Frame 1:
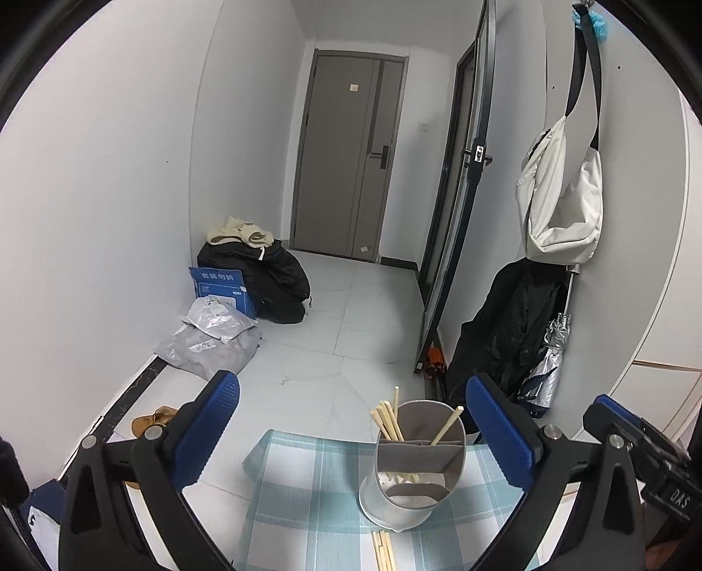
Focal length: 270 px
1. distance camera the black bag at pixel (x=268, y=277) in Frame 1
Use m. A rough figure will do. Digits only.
1.2
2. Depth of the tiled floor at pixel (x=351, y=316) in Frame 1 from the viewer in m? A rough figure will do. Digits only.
1.6
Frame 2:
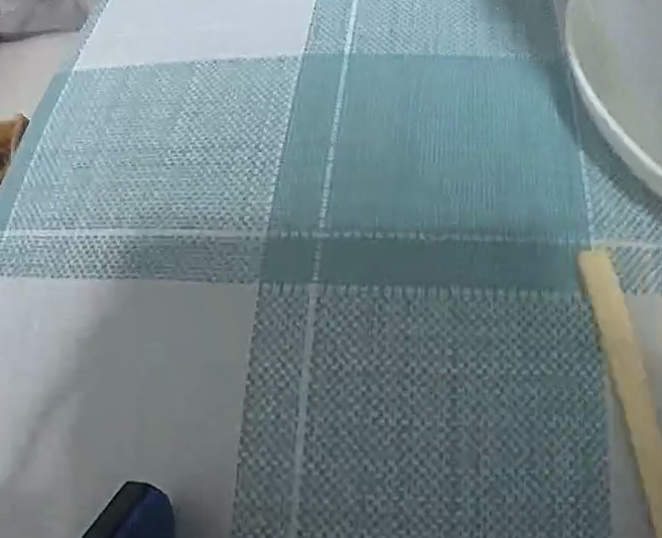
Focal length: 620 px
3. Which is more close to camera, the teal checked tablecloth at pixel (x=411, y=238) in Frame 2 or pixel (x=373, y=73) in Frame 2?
teal checked tablecloth at pixel (x=411, y=238) in Frame 2
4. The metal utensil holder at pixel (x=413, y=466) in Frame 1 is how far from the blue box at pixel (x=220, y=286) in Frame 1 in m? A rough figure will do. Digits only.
1.2
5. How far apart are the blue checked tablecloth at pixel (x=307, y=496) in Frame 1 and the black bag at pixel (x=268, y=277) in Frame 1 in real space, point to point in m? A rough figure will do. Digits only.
1.1
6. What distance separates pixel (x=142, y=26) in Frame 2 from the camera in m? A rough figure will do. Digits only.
0.2
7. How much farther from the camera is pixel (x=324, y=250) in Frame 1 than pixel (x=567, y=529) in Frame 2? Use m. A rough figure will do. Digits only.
2.5
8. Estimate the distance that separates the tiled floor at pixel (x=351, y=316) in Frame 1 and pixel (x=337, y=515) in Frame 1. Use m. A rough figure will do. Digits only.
1.4
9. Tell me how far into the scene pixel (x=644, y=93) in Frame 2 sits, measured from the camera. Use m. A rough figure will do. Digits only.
0.1
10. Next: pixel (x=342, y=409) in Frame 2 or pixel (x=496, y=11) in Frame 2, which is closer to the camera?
pixel (x=342, y=409) in Frame 2
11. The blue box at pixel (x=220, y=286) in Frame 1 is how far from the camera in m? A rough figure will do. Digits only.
1.2
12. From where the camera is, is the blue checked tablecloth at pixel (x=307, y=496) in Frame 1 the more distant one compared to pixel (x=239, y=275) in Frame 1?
Nope.
